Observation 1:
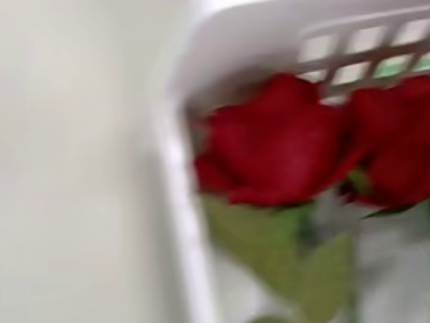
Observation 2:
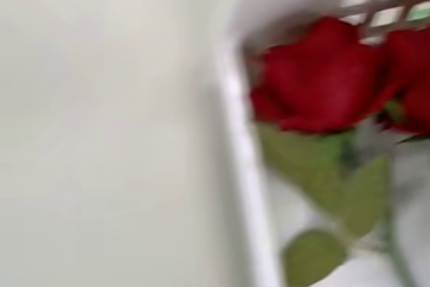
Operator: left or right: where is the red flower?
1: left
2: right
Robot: 2
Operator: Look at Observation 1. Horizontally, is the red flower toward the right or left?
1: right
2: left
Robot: 1
